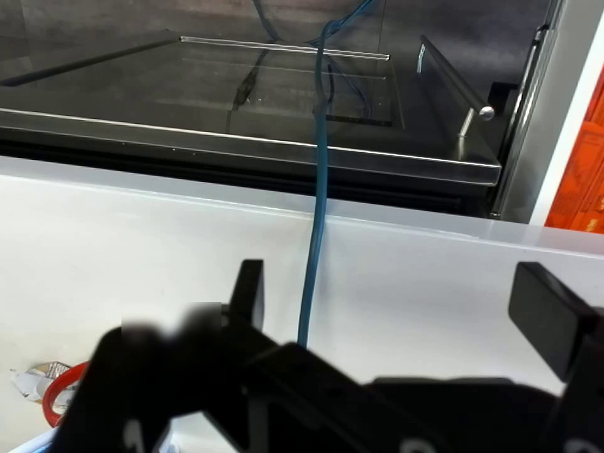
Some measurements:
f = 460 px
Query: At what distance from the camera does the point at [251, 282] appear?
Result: The depth is 0.137 metres.
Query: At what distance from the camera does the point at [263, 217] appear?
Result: The depth is 0.379 metres.
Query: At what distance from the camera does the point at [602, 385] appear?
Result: The depth is 0.086 metres.
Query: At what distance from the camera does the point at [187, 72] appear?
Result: The depth is 0.681 metres.
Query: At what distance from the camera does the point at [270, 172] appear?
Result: The depth is 0.436 metres.
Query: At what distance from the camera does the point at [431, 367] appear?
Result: The depth is 0.426 metres.
